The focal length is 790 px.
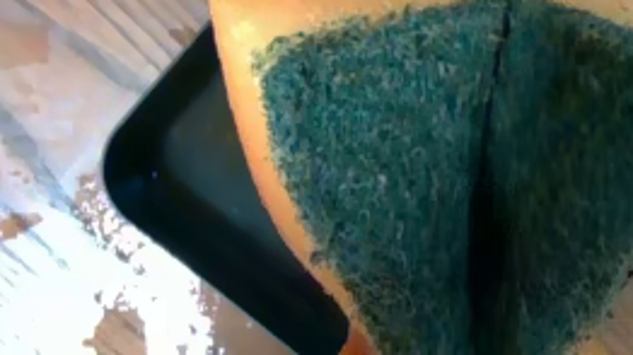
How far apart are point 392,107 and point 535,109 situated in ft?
0.043

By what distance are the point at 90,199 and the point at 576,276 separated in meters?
0.307

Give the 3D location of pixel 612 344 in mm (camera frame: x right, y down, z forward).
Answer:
(133, 76, 341)

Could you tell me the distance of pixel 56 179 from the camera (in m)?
0.355

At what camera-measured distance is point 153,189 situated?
347mm

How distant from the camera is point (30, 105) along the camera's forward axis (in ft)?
1.151

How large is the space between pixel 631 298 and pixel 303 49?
312 mm

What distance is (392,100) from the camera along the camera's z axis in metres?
0.067

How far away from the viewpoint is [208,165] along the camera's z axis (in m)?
0.344

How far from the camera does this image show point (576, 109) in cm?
6.7

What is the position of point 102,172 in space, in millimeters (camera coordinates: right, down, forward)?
(-80, -3, 322)

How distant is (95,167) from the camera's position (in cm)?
35.3

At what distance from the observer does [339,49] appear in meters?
0.066

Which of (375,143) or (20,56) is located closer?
(375,143)

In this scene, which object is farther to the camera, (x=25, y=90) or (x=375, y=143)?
(x=25, y=90)

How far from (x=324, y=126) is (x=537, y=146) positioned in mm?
19

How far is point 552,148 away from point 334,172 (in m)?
0.020

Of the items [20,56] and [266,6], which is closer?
[266,6]

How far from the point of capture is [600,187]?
0.069m

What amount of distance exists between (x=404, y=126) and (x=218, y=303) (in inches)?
11.75

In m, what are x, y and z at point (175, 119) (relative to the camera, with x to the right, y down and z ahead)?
(-0.056, -0.025, 0.341)
